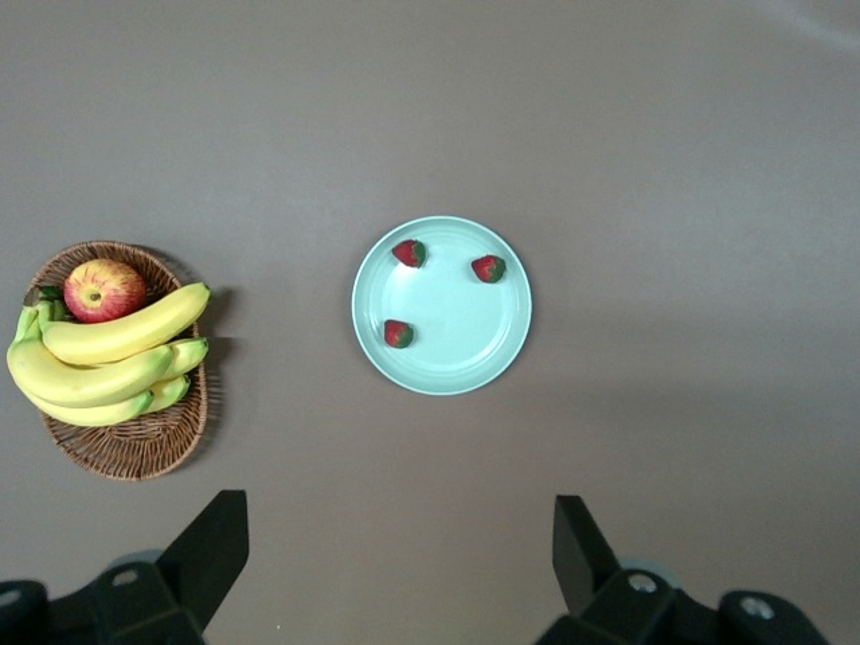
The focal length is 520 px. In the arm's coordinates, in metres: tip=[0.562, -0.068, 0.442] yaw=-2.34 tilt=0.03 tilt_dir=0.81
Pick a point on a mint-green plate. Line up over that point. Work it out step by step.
Mint-green plate: pixel (470, 323)
Going straight down, the gripper lands at: (439, 348)
Error right in the picture ≈ 0.037 m
Error up in the picture ≈ 0.028 m
Picture right, in the arm's axes = (cos(yaw), sin(yaw)) = (cos(-2.34), sin(-2.34)) = (-0.696, -0.718)
Picture up, in the arm's axes = (-sin(yaw), cos(yaw)) = (0.718, -0.696)
Move = error right × picture right + error up × picture up = 0.037 × (-0.696, -0.718) + 0.028 × (0.718, -0.696) = (-0.006, -0.046) m
Target = tip + move = (0.562, -0.068) + (-0.006, -0.046) = (0.556, -0.114) m
Distance to move = √((-0.006)² + (-0.046)²) = 0.046 m
Lined up already (within 0.02 m)? 0.046 ≥ 0.02, so no
